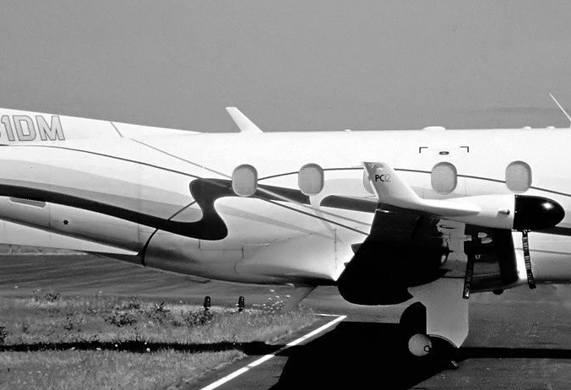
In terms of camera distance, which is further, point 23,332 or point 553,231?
point 23,332

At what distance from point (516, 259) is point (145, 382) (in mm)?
5852

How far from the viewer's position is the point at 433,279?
51.9 ft

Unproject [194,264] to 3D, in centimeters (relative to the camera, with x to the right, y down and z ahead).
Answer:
(-150, 116, 1761)

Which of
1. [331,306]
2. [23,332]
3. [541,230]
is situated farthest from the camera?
[331,306]

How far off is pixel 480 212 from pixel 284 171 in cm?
401

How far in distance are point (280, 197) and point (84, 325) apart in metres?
7.67

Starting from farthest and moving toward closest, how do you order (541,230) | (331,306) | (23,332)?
(331,306), (23,332), (541,230)

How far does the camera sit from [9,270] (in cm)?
4288

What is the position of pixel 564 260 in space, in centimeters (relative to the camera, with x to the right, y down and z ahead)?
(446, 105, 1671)

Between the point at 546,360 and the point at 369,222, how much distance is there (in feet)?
11.9

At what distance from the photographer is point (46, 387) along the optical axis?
14609mm

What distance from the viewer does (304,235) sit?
17084 millimetres

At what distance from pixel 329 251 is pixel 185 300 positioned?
522 inches

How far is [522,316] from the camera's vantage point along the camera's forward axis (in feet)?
79.2

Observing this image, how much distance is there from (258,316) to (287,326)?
2.10 metres

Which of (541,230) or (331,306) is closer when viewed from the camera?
(541,230)

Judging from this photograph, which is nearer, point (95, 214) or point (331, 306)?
point (95, 214)

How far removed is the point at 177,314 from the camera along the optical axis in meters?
24.8

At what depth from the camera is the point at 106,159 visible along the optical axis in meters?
17.7

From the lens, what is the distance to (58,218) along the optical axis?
58.2 feet

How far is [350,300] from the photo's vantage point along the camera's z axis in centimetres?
1656

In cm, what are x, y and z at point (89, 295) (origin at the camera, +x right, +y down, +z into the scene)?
(-571, 295, 3099)
